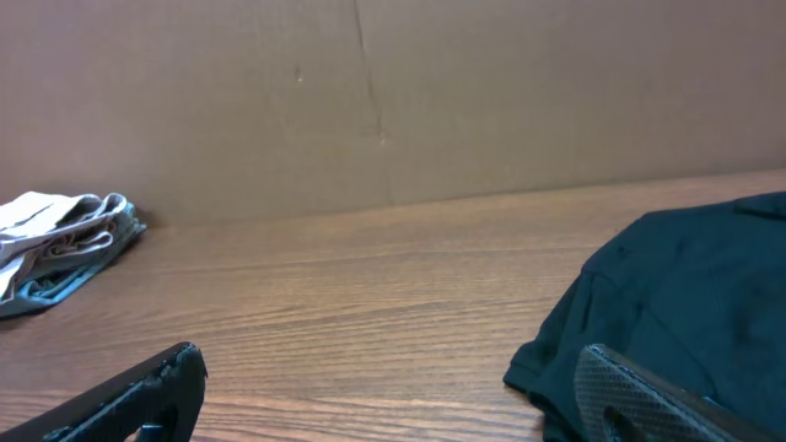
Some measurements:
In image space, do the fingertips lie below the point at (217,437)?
No.
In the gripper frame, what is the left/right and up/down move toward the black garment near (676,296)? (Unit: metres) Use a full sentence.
The in-plane displacement from the gripper axis to the black garment near (676,296) amounts to 0.228 m to the right and 0.116 m down.
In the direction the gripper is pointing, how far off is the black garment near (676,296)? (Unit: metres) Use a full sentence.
The axial distance from the jaws to the black garment is 0.192 m.
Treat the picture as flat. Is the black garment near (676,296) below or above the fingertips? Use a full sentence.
In the picture, the black garment near (676,296) is above the fingertips.
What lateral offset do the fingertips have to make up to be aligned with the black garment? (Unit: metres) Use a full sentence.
For the fingers to line up with the black garment, the hand should shift 0.228 m to the right.
